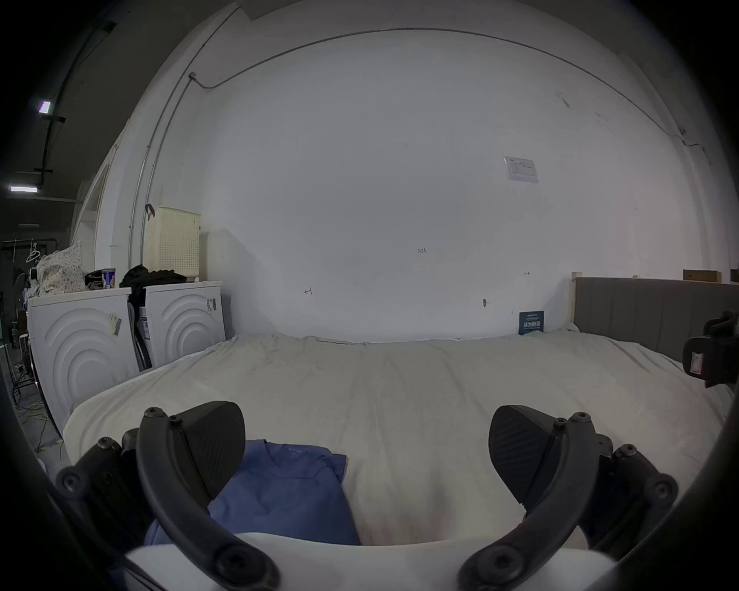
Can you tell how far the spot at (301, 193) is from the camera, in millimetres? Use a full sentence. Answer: The spot at (301, 193) sits 1200 millimetres from the camera.
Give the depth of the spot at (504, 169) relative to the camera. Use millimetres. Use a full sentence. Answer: Relative to the camera, the spot at (504, 169) sits at a depth of 997 millimetres.
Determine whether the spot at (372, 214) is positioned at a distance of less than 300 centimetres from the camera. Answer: Yes
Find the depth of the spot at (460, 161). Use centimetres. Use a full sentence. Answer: The distance from the camera to the spot at (460, 161) is 103.9 centimetres.
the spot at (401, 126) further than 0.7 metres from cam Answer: Yes
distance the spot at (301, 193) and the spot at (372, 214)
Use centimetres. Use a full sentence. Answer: The Euclidean distance from the spot at (301, 193) to the spot at (372, 214) measures 46.6 centimetres.
